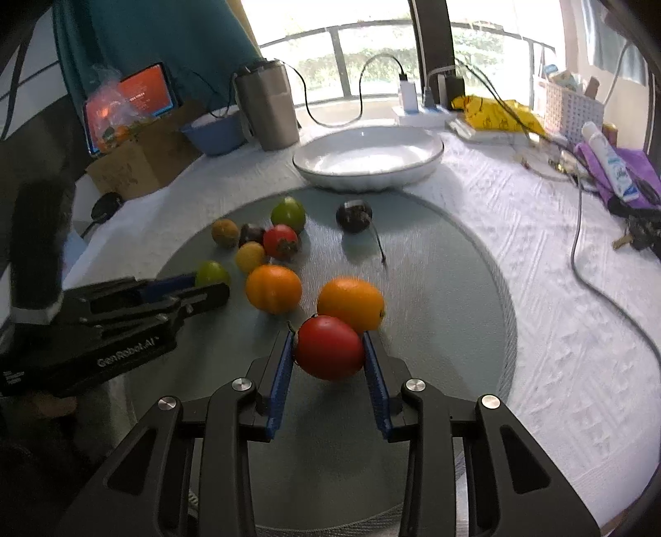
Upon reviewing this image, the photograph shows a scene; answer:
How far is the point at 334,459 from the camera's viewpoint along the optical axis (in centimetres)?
10.0

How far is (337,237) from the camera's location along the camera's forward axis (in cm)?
20.7

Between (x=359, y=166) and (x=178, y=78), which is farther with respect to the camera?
(x=178, y=78)

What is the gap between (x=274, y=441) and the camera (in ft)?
0.363

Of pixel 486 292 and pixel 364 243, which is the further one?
pixel 364 243

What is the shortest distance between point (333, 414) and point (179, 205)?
36.4 centimetres

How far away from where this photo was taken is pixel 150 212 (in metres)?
0.352

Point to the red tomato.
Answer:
(329, 347)

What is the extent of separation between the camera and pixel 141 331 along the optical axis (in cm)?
9.3

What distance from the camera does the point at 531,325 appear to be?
0.389 ft

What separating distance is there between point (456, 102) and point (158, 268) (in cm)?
48.8

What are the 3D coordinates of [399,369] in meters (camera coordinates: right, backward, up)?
(0.028, -0.088, -0.038)

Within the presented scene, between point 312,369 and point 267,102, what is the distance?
15.51 inches

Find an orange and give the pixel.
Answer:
(351, 304)

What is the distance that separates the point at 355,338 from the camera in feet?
0.363

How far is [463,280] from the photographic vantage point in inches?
5.98

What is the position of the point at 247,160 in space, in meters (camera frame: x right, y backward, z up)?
(-0.136, -0.395, 0.188)

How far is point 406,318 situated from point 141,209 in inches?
18.87

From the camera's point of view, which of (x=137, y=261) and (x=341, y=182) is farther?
(x=137, y=261)
